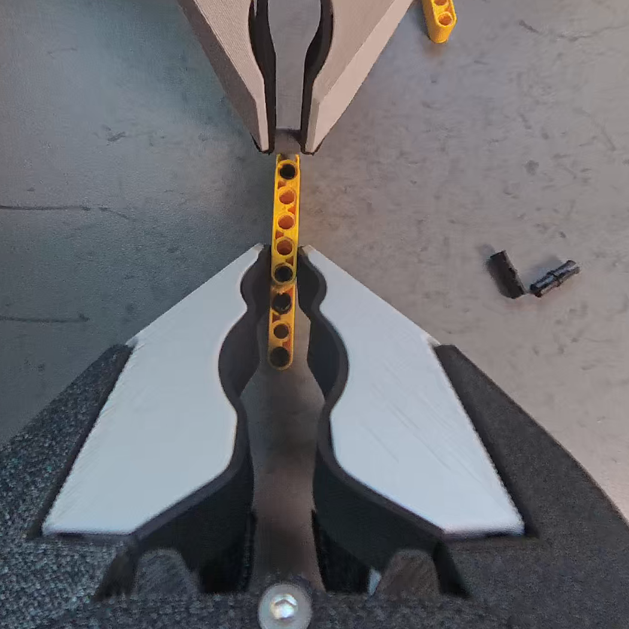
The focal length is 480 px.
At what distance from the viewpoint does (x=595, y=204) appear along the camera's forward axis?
6.72 inches

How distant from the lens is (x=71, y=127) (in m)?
0.16

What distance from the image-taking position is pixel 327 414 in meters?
0.08

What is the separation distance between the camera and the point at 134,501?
6.6cm

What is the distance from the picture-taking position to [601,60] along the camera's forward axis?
18.0 centimetres

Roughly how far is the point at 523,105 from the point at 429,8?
0.05m

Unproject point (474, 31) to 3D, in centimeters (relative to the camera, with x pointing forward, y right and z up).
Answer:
(17.8, 5.8, 10.5)

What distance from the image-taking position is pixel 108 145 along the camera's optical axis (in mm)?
159

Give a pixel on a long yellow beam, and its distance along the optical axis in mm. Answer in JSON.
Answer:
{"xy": [437, 3], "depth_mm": 174}

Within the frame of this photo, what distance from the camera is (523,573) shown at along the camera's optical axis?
6.1cm

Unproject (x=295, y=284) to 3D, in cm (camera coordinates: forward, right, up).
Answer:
(14.1, -0.6, 0.9)

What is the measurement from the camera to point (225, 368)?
93mm
